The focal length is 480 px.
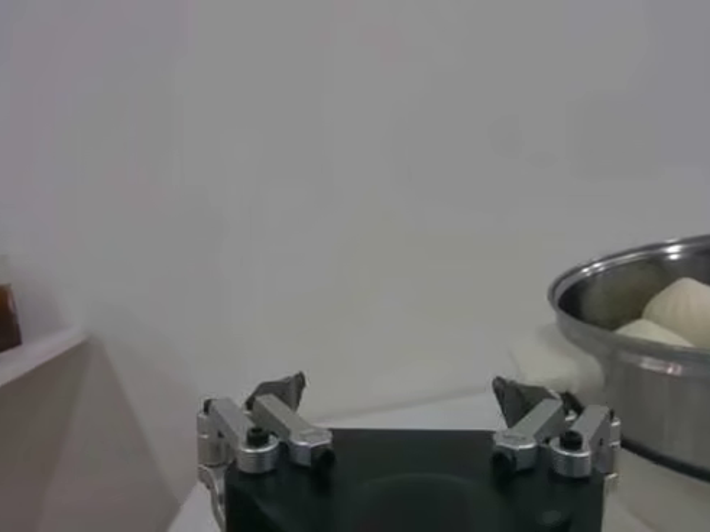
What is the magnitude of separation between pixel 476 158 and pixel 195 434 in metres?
0.584

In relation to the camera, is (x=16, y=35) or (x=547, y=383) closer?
(x=547, y=383)

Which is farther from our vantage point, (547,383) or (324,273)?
(324,273)

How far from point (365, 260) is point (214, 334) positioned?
0.246 m

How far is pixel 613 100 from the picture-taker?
599 millimetres

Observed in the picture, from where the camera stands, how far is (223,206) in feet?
2.176

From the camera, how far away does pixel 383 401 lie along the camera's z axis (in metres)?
0.707

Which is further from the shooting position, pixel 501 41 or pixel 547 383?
pixel 501 41

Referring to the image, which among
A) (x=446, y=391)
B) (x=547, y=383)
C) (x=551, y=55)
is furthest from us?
(x=446, y=391)

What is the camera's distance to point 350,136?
63.2 cm

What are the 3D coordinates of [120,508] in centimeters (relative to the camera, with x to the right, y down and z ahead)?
(-37.8, 39.2, 78.5)

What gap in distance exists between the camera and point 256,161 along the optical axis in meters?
0.647

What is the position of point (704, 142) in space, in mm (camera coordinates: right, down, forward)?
(464, -164, 599)

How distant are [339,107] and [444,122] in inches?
5.50

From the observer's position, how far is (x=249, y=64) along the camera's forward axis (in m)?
0.621

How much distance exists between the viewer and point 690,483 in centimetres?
24.5

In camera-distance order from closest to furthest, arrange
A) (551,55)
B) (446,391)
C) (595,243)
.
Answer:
(551,55) → (595,243) → (446,391)

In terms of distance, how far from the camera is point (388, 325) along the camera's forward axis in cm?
68.4

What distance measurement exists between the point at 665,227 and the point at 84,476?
37.47 inches

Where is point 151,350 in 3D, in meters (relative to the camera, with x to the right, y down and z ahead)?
(-0.300, 0.125, 0.718)

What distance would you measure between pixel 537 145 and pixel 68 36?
62.4 cm

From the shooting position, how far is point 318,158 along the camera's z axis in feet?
2.103

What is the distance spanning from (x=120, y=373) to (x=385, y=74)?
0.576 metres
